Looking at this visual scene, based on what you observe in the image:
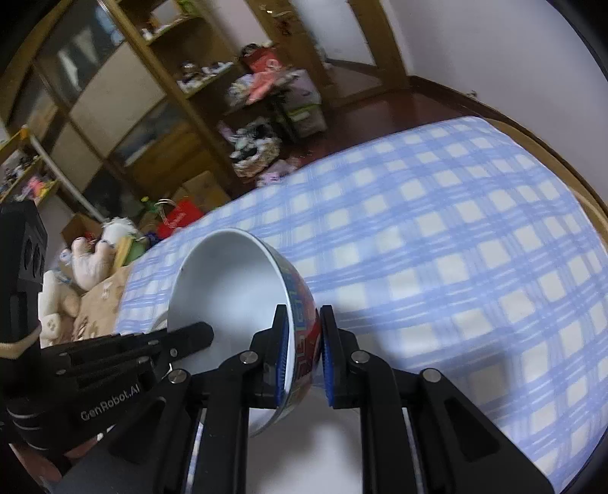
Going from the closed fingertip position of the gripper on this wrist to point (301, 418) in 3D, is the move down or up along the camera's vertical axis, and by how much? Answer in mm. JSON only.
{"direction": "down", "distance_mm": 106}

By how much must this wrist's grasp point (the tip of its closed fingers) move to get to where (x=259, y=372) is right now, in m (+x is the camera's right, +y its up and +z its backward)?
(-0.017, -0.006, 0.055)

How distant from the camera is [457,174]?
0.238m

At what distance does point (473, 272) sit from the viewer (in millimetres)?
174

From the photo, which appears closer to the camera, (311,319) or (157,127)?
(311,319)

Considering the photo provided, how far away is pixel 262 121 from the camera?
1.301 meters

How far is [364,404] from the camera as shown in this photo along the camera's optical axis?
0.198 feet

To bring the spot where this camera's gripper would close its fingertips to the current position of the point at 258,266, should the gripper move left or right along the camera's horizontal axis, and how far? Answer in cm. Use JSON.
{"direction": "left", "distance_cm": 2.9}

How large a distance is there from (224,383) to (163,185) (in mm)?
1679

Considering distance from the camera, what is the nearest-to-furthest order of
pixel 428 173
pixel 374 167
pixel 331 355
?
pixel 331 355
pixel 428 173
pixel 374 167

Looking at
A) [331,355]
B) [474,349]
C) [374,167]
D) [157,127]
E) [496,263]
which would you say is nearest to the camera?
[331,355]

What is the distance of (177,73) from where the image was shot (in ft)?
2.982

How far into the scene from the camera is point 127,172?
122.3cm

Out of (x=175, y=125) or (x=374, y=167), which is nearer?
(x=374, y=167)

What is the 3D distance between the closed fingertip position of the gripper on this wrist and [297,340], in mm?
42

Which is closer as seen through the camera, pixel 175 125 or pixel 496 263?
pixel 496 263

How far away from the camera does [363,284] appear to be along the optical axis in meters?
0.222

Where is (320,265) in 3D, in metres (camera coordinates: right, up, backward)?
(0.019, -0.015, -0.266)

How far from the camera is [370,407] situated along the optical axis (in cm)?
5.3

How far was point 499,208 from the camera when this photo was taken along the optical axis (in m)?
0.189

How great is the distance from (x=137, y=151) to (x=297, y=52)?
132.1 cm

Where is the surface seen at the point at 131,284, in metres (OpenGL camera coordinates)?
(-0.429, -0.081, -0.468)

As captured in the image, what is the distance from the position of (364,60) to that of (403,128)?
122.6 cm

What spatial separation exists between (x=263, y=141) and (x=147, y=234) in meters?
0.810

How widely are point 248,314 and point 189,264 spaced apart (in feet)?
0.172

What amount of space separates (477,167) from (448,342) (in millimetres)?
229

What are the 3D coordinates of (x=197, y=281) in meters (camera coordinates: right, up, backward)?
(-0.071, -0.020, -0.147)
